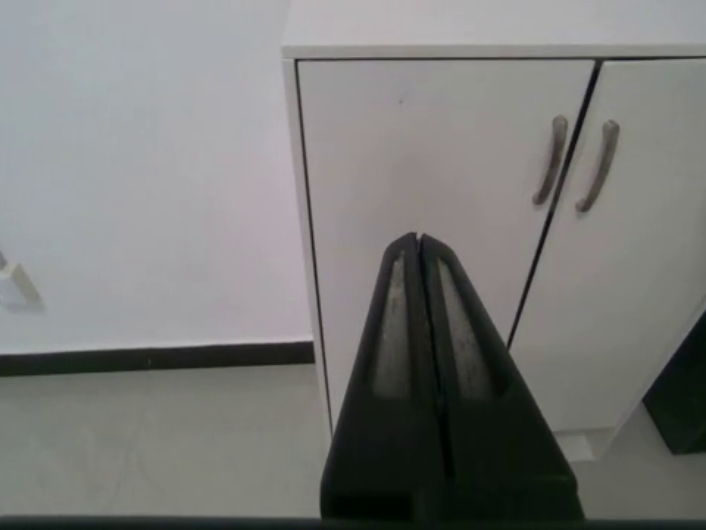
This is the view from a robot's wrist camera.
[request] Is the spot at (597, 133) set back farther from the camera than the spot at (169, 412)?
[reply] No
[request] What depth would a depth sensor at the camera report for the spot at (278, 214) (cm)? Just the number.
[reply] 86
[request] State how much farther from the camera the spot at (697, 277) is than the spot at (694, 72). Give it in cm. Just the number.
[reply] 18
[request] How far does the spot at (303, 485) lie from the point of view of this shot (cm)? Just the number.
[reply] 95
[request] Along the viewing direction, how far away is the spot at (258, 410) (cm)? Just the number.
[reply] 106
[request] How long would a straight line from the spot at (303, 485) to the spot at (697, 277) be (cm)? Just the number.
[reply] 77
